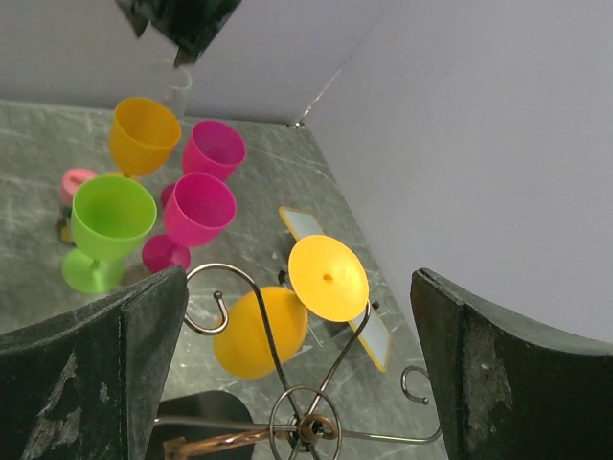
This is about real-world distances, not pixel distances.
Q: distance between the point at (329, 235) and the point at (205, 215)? 35.5 cm
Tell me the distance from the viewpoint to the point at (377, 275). 86.1 cm
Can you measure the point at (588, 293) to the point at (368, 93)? 57.2 cm
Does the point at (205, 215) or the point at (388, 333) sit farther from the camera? the point at (388, 333)
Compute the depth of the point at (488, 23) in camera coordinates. 64.3 cm
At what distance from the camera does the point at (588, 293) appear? 58.5 cm
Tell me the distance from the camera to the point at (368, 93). 84.4 cm
